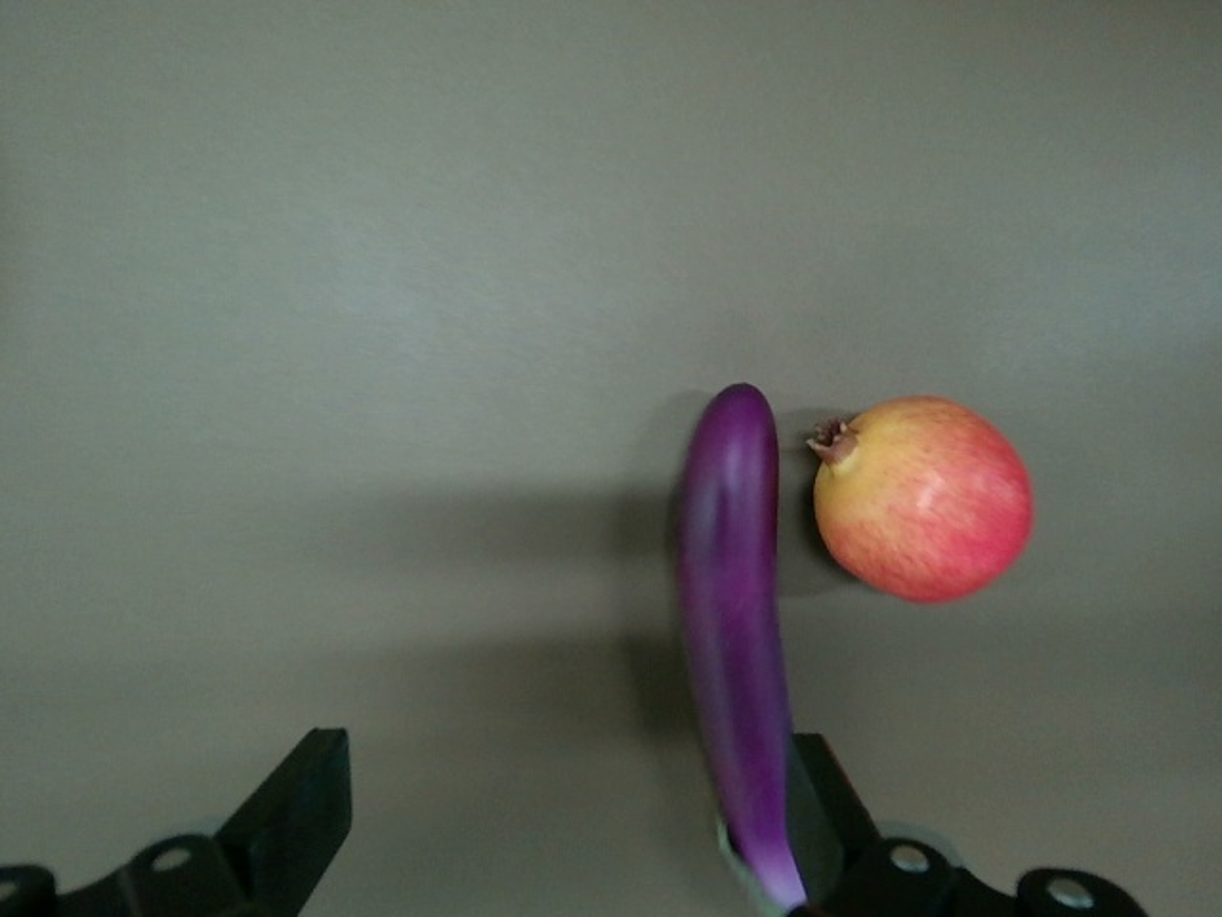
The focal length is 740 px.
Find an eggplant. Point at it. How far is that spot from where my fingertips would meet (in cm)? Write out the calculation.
Where the fingertips would meet: at (570, 746), depth ≈ 16.4 cm
Eggplant: at (734, 614), depth ≈ 29.0 cm
Forward = object depth − fingertip depth = 29.0 − 16.4 = 12.6 cm
Right of the fingertips ≈ 5.6 cm
Down from the fingertips ≈ -0.5 cm
Distance = √(forward² + right² + down²) = √(12.6² + 5.6² + (-0.5)²) = 13.8 cm
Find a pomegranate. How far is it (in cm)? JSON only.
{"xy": [923, 497], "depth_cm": 25.8}
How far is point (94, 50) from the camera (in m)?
0.27
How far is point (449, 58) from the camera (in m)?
0.29
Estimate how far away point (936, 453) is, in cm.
25.9
